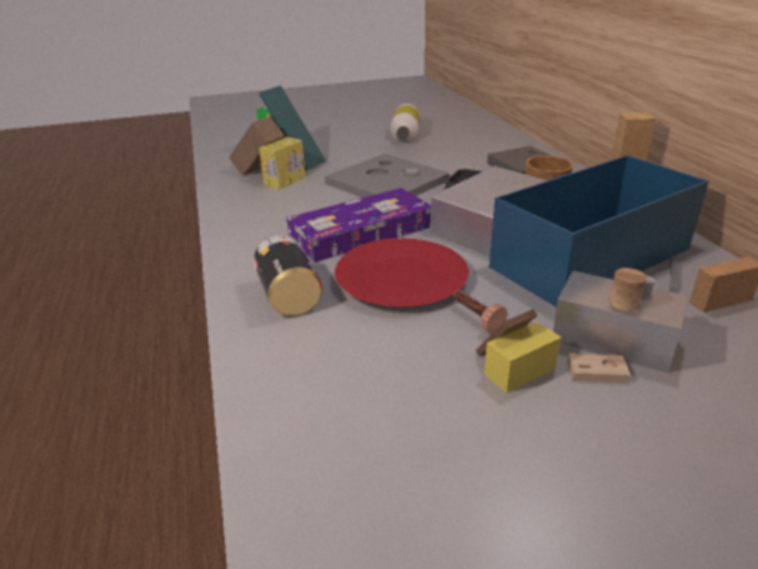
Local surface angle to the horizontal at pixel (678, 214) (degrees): 90
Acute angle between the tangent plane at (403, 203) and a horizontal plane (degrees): 0
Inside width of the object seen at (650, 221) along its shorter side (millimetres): 137
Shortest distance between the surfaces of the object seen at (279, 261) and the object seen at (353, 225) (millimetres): 37
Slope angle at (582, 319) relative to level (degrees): 90
